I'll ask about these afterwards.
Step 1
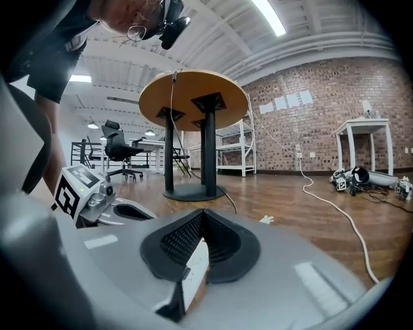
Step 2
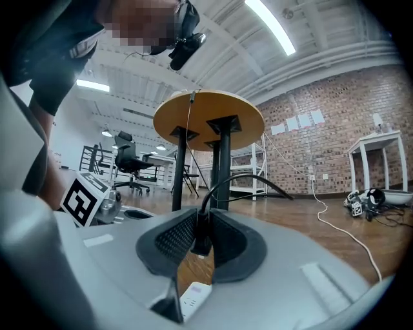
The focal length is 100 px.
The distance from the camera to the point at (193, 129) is 727 mm.
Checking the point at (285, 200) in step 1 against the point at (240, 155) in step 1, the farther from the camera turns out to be the point at (240, 155) in step 1.
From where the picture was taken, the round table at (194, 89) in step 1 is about 490 mm away.
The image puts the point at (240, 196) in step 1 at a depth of 629 mm.
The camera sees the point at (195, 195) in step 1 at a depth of 667 mm.
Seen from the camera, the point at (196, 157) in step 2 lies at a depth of 3750 mm.
